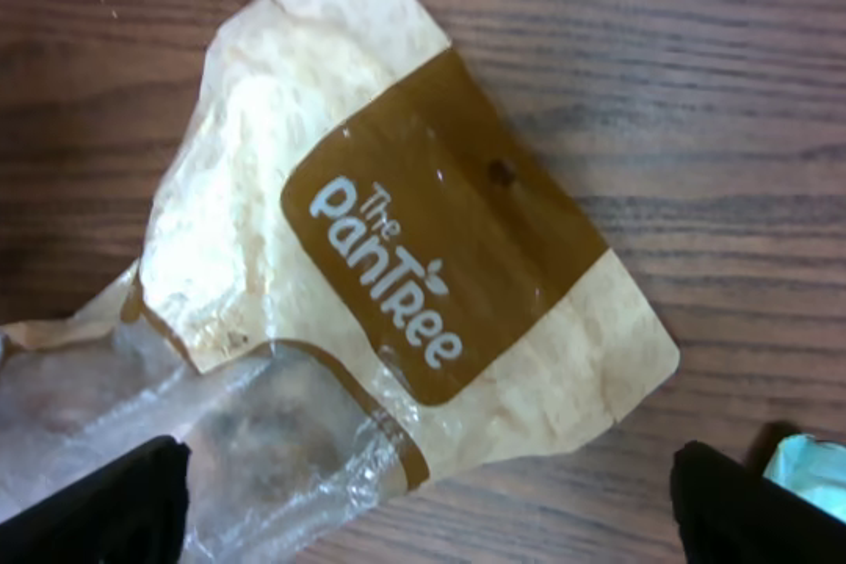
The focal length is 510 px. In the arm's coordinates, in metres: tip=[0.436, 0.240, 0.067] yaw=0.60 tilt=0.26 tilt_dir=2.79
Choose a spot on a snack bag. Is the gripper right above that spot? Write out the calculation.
Snack bag: pixel (375, 323)
Spot straight below the gripper: (466, 377)
Gap right in the picture ≈ -0.022 m
Gap up in the picture ≈ 0.015 m
Picture right, in the arm's axes = (cos(yaw), sin(yaw)) = (cos(0.60), sin(0.60)) = (0.825, 0.565)
Picture up, in the arm's axes = (-sin(yaw), cos(yaw)) = (-0.565, 0.825)
Move = gap right × picture right + gap up × picture up = -0.022 × (0.825, 0.565) + 0.015 × (-0.565, 0.825) = (-0.027, 0.000) m
Target = tip + move = (0.436, 0.240) + (-0.027, 0.000) = (0.409, 0.240) m
Length of the move = √((-0.027)² + 0.000²) = 0.027 m
Lined up (within 0.02 m)? 0.027 ≥ 0.02, so no
